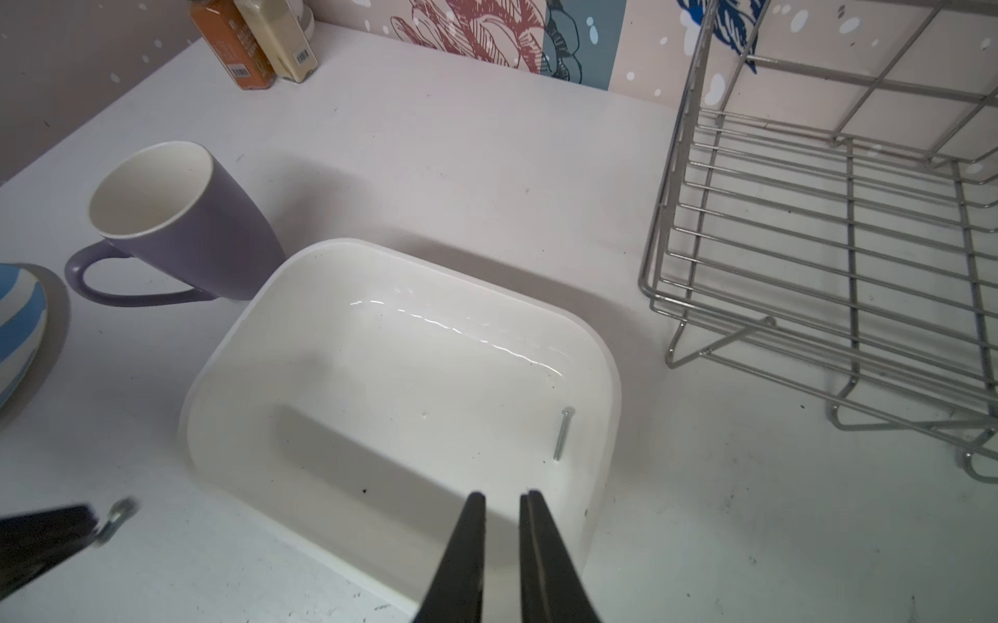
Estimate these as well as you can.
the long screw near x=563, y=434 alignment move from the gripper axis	4.4 cm right; 9.8 cm down
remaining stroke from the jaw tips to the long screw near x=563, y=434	12.3 cm
